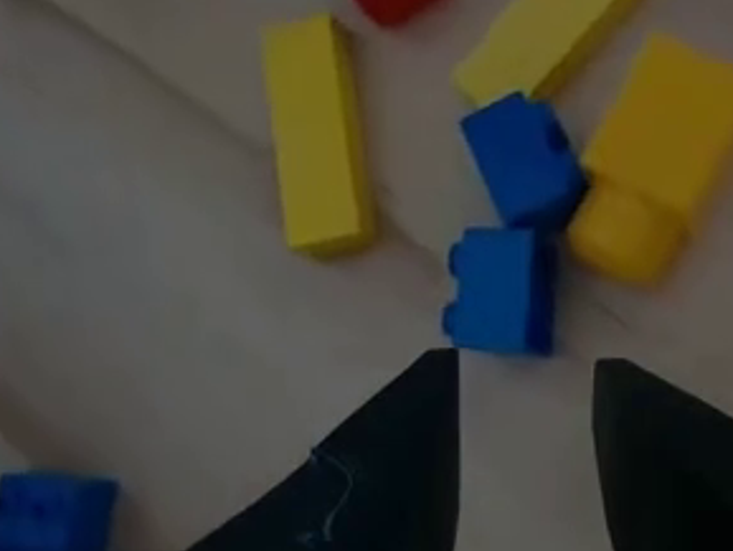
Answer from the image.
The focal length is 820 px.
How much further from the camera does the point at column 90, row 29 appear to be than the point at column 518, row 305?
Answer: 11.6 centimeters
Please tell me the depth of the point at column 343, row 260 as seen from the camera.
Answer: 26.5 centimeters
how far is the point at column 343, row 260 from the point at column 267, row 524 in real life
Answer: 20.2 centimeters
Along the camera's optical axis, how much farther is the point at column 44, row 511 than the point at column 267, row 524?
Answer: 20.9 centimeters
